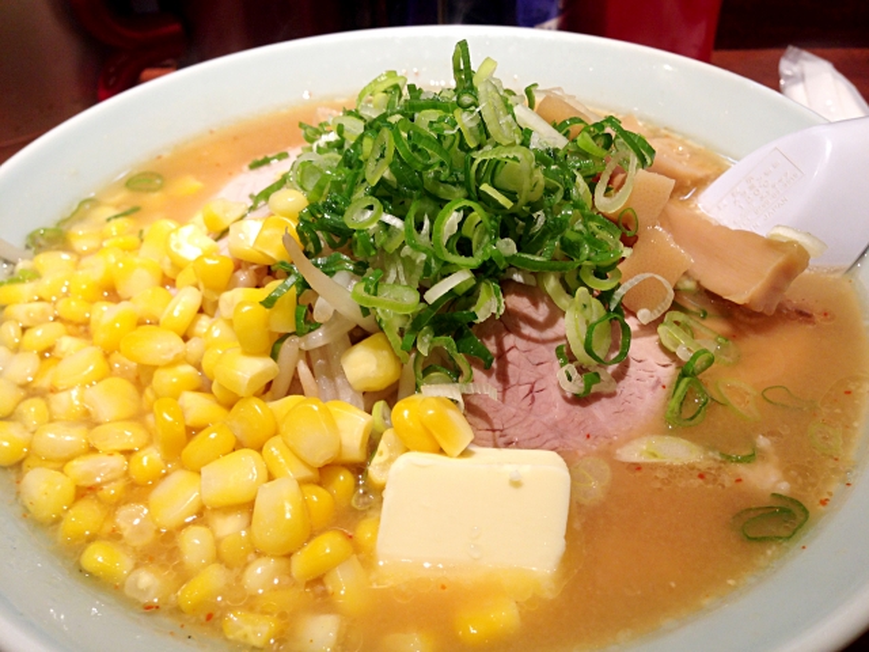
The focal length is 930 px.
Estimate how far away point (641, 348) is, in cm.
17.0
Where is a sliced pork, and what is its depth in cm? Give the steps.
Pixel: (542, 389)
Endpoints: (474, 370), (664, 400)
Size in pixels = √((664 - 474)² + (400 - 370)²) = 192 px
Actual size ≈ 3.4 cm
Depth = focal length × actual size / size in pixels = 930 × 3.4 / 192 = 16.5 cm
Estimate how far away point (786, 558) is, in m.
0.142
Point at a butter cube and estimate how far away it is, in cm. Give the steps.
Pixel: (475, 511)
Endpoints: (380, 518), (568, 504)
Size in pixels = √((568 - 380)² + (518 - 504)²) = 189 px
Actual size ≈ 3.0 cm
Depth = focal length × actual size / size in pixels = 930 × 3.0 / 189 = 14.8 cm
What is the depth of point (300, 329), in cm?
16.2
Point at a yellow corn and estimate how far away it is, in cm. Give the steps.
Pixel: (280, 518)
Endpoints: (277, 554), (281, 478)
Size in pixels = √((281 - 277)² + (554 - 478)²) = 76 px
Actual size ≈ 1.2 cm
Depth = focal length × actual size / size in pixels = 930 × 1.2 / 76 = 14.7 cm
